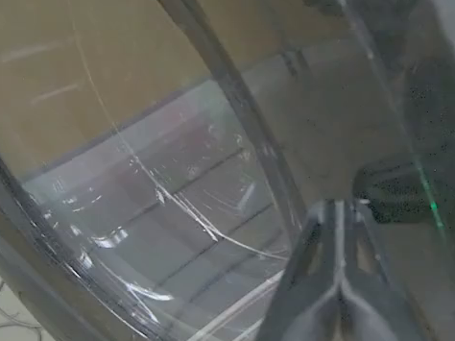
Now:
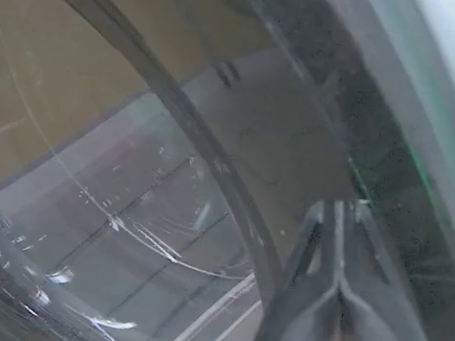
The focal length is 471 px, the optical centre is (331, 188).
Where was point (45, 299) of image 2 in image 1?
[88, 261]
